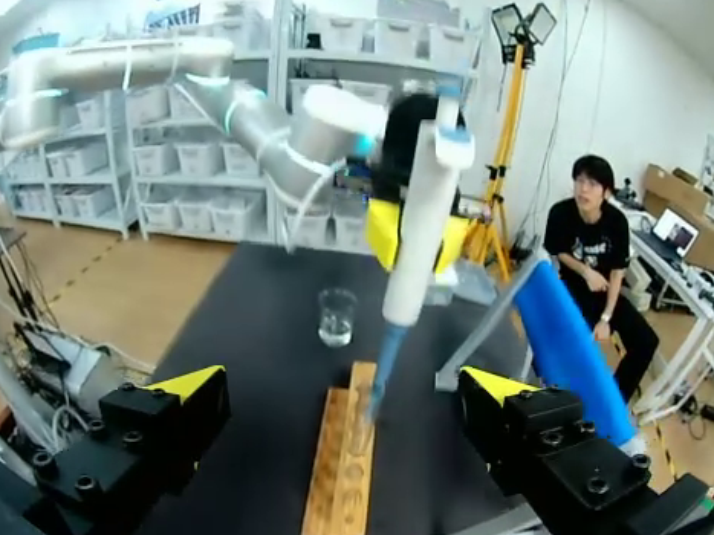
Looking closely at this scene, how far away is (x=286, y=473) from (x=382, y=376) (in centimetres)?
24.9

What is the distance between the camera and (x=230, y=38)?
1520 mm

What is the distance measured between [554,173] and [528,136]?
1.328 feet

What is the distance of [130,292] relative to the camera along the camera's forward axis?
1.700 metres

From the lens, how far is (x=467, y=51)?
1.470 meters

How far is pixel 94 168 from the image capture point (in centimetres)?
210.0

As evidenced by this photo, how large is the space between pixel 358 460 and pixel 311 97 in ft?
1.449

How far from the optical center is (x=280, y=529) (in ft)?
0.942

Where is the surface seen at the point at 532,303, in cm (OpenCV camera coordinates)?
(21.1, 4.4, 34.4)

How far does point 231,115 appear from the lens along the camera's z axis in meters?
0.487

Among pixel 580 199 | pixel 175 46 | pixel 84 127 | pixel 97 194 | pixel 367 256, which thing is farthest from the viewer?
pixel 97 194

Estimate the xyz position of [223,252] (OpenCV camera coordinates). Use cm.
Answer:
(-96.1, -10.2, 219.9)

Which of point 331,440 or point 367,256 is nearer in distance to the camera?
point 331,440

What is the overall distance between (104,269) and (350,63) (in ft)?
7.533

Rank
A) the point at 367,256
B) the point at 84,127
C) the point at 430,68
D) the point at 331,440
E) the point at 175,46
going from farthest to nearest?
the point at 84,127 → the point at 430,68 → the point at 367,256 → the point at 175,46 → the point at 331,440

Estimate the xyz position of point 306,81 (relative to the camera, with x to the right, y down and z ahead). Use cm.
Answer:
(-28.4, -107.2, 163.0)

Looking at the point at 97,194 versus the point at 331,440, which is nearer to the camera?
the point at 331,440

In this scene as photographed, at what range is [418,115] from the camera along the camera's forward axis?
0.227 meters

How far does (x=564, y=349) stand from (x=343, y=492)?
0.865 ft

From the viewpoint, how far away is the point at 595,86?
180.8 centimetres

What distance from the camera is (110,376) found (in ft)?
3.066

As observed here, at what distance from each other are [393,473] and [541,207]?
8.718ft

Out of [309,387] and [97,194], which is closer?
[309,387]
